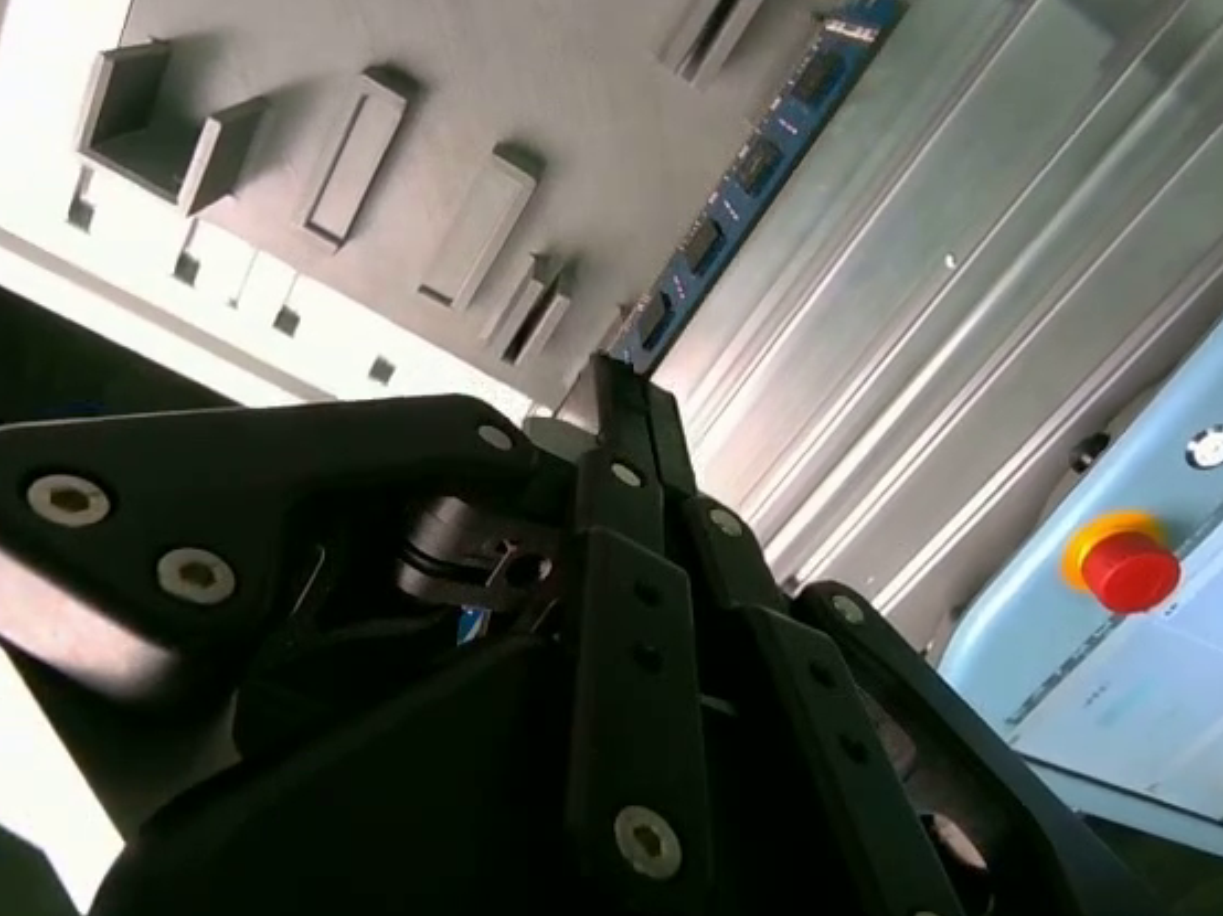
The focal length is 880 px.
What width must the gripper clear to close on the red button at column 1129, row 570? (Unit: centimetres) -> 3.0 cm.
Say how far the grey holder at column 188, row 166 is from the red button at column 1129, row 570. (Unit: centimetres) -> 33.7 cm.
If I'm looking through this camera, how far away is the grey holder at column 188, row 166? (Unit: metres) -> 0.259 m.
